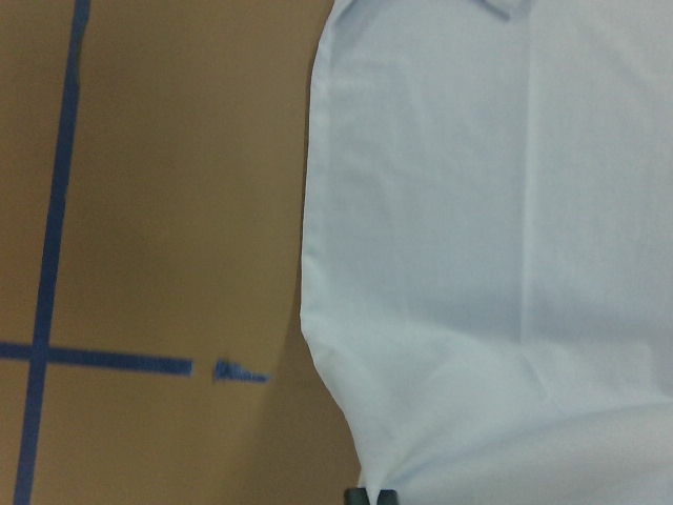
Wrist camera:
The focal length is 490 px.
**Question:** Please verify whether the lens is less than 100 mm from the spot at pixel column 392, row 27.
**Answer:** no

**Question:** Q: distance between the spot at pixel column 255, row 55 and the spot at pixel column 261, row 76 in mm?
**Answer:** 15

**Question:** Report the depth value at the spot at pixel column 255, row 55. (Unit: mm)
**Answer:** 321

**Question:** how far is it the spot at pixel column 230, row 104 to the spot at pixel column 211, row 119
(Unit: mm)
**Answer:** 16

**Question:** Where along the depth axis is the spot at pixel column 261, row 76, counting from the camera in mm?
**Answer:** 320

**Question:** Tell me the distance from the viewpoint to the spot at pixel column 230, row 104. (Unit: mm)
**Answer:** 318

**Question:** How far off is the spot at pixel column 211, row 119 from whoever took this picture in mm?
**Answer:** 317

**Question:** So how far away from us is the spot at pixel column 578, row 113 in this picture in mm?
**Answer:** 326

